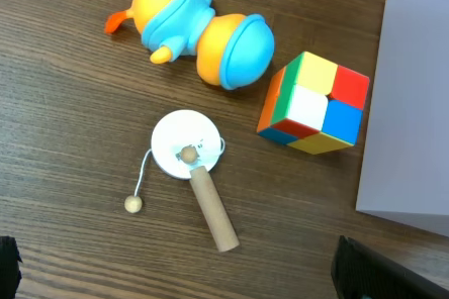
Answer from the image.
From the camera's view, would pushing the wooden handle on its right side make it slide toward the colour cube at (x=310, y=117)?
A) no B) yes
A
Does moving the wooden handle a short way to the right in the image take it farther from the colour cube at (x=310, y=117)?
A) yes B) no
B
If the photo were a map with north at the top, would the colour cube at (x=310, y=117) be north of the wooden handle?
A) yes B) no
A
